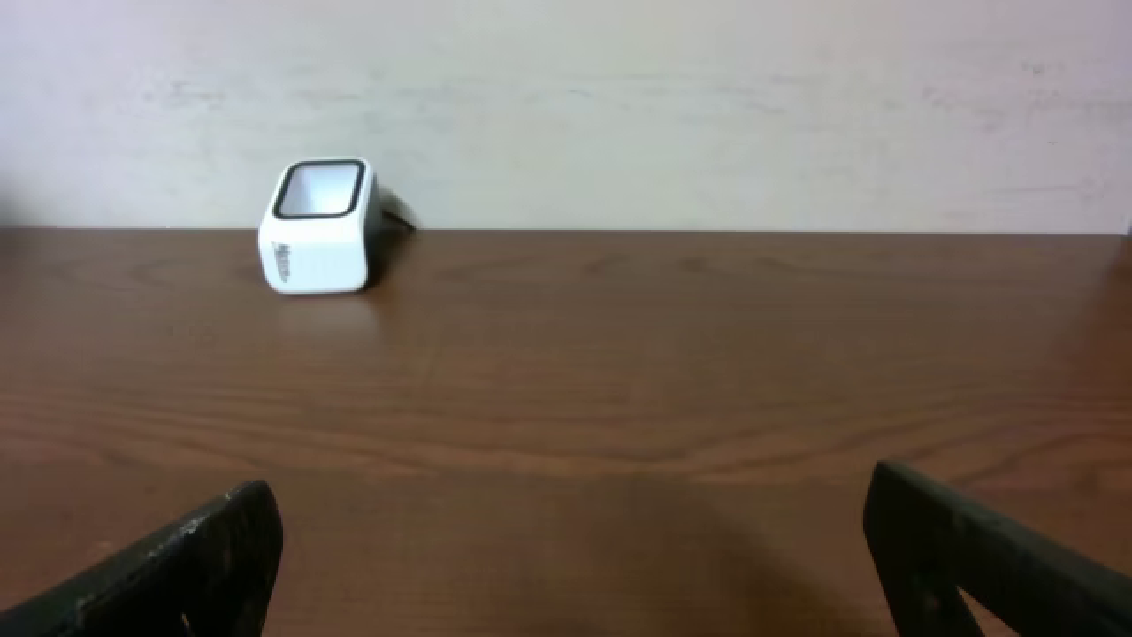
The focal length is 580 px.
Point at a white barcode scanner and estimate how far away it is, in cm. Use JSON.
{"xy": [324, 202], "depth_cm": 49.9}
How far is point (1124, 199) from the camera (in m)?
0.556
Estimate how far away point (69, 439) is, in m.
0.350
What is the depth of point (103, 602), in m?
0.062
